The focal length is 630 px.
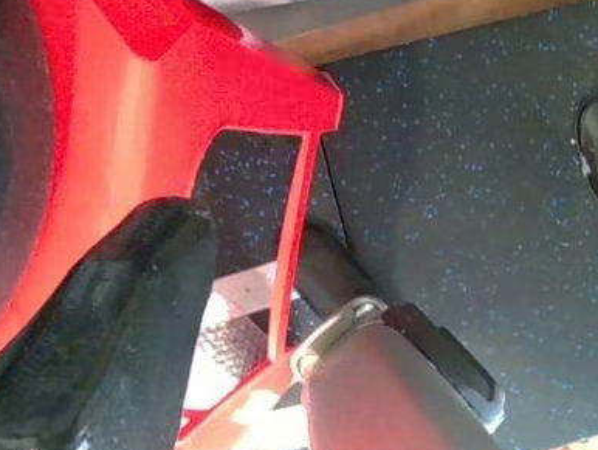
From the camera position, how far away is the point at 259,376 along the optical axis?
23.70 inches

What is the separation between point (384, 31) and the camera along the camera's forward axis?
2.292 feet

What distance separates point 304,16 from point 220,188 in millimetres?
218

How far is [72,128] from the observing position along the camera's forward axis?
23.0 centimetres

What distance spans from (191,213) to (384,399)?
172mm

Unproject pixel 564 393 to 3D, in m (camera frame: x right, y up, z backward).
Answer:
(0.300, -0.191, -0.697)

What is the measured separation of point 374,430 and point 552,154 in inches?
20.01

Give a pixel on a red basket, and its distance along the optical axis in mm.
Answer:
(134,100), 230 mm

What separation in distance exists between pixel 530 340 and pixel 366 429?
0.515 m

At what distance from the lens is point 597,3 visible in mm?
614

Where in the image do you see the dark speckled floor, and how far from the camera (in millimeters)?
(488, 159), 655 millimeters

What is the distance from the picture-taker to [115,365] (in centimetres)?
6.7

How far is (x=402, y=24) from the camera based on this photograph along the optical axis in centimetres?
69.7

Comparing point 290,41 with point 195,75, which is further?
point 290,41

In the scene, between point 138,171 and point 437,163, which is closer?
point 138,171

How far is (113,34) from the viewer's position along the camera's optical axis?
22.6cm

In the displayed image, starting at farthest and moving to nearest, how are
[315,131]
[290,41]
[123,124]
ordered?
[290,41] → [315,131] → [123,124]

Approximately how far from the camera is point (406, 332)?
12.36 inches

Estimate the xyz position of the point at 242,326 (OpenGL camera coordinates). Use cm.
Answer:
(-5.8, -10.7, -68.9)
